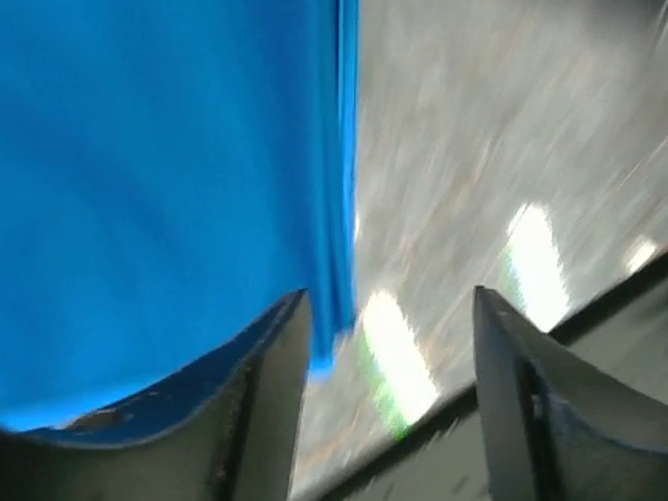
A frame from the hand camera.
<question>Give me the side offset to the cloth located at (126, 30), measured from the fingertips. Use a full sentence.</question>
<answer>Centering the tool tip on the cloth located at (126, 30) calls for a sideways translation of 8.4 centimetres to the left.</answer>
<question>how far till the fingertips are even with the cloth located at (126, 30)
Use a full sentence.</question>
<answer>In the gripper's forward direction, the gap from the tips to the cloth located at (126, 30) measures 9.0 centimetres.</answer>
